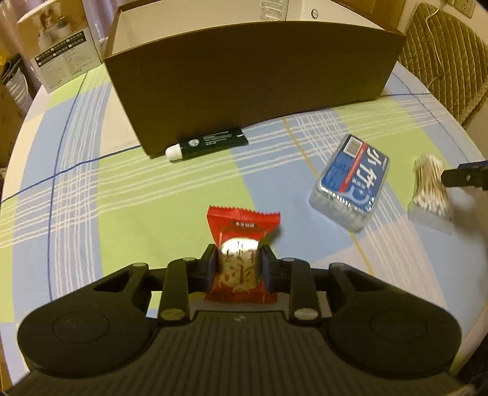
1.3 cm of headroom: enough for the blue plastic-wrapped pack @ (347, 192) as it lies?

no

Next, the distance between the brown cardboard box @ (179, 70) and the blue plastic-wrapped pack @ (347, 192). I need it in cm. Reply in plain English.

Around 16.4 cm, point to point.

